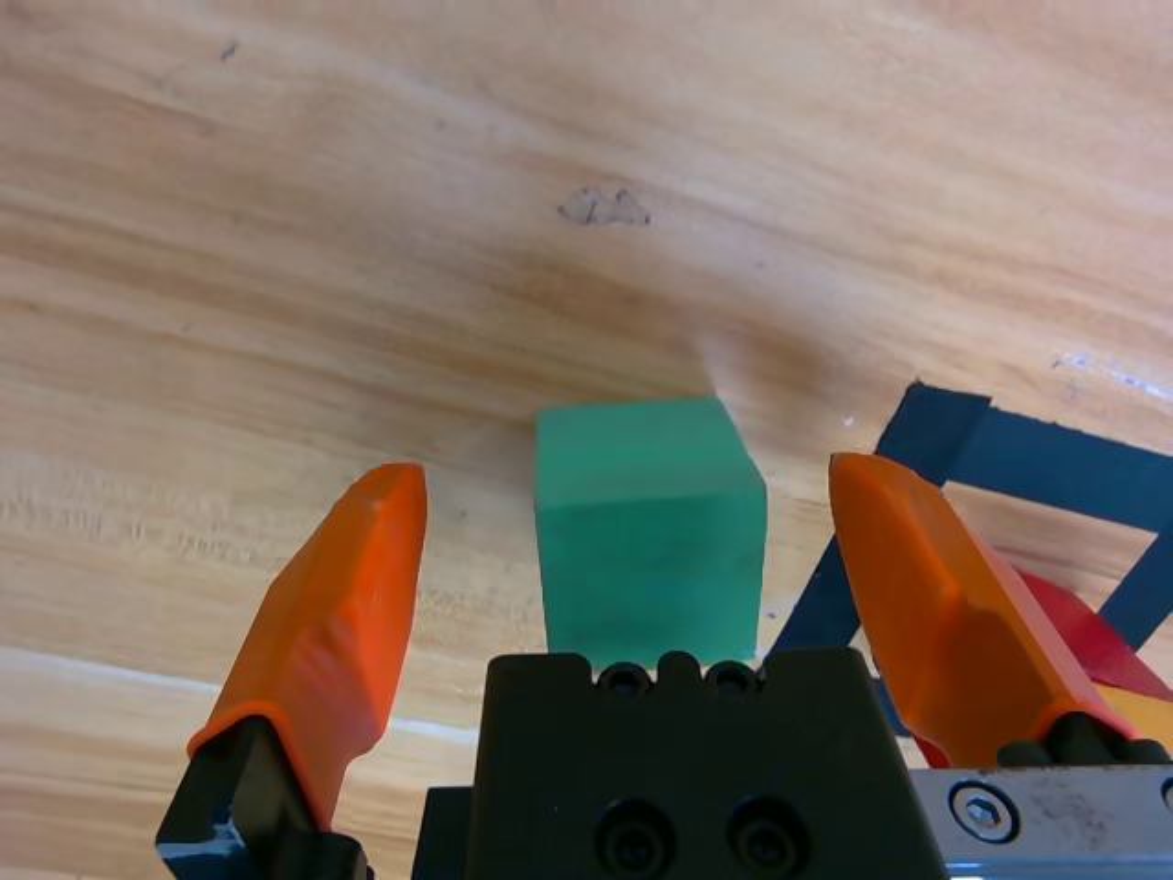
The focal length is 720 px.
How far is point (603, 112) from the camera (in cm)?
13.1
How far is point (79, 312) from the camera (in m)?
0.14
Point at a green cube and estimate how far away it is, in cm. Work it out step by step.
Pixel: (649, 503)
Opposite edges: (539, 540), (764, 527)
Apparent size = √((764 - 539)² + (540 - 527)²) = 225 px
Actual size ≈ 3.9 cm
Distance from the camera = focal length × actual size / apparent size = 720 × 3.9 / 225 = 12.5 cm
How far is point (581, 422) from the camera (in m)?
0.15
